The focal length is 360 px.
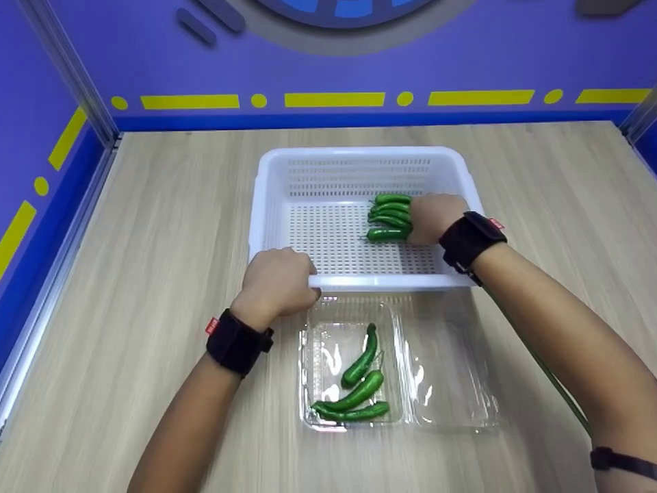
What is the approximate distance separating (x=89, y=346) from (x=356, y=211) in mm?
496

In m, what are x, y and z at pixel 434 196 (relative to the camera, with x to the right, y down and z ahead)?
(0.158, -0.076, 0.562)

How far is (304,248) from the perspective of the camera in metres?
0.643

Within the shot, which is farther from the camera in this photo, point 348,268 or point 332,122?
point 332,122

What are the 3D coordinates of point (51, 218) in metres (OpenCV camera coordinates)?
(-0.533, -0.054, 0.656)

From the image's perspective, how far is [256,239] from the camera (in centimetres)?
52.7

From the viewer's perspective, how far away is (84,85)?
71.6 centimetres

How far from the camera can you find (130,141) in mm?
775

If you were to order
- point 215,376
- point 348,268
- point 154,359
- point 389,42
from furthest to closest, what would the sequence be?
point 389,42
point 348,268
point 154,359
point 215,376

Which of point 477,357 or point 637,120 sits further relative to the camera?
point 637,120

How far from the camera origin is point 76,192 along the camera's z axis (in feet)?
2.404

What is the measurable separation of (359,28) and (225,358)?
628 millimetres

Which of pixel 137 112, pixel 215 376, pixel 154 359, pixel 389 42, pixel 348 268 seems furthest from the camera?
pixel 137 112

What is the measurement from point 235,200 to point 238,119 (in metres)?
0.232

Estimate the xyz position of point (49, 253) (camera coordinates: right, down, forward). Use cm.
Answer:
(-53.6, 1.5, 65.4)

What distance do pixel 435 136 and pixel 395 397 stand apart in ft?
1.877

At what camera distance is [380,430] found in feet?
1.618

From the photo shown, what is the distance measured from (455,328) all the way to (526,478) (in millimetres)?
197

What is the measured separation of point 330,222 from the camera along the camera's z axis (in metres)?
0.671

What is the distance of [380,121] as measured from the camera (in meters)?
0.831

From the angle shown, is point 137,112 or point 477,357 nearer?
point 477,357

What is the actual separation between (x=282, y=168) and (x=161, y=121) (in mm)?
391

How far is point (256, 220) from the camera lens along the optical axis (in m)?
0.549
